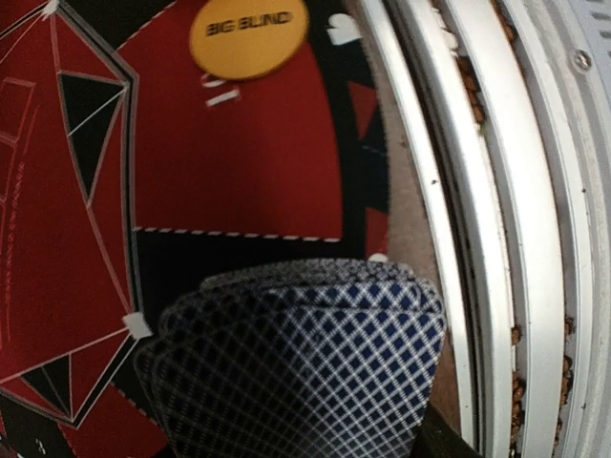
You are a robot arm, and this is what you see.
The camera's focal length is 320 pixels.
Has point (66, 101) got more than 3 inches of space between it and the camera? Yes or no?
yes
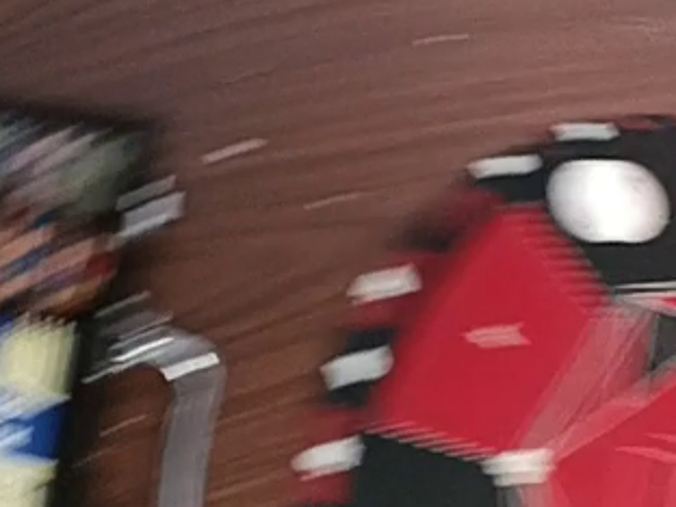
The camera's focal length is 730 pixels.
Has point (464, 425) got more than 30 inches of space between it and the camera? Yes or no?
no
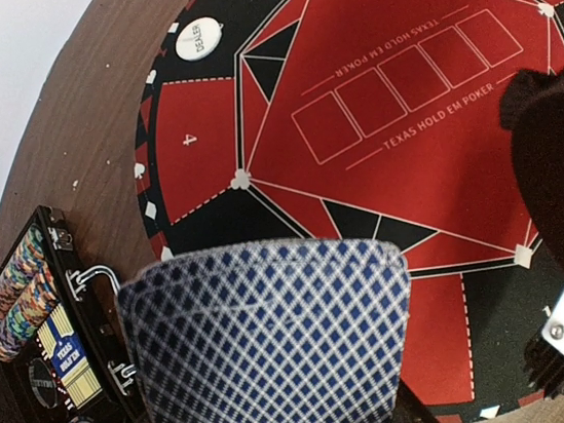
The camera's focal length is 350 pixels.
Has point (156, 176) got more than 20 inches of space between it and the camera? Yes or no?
no
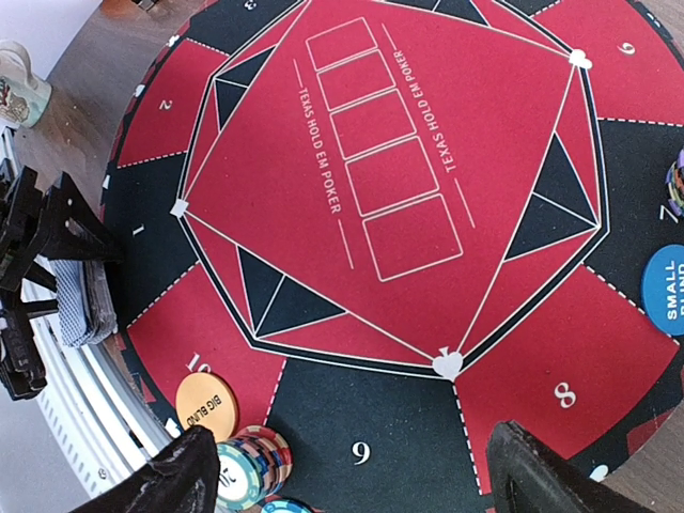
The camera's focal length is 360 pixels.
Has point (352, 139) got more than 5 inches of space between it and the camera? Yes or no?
yes
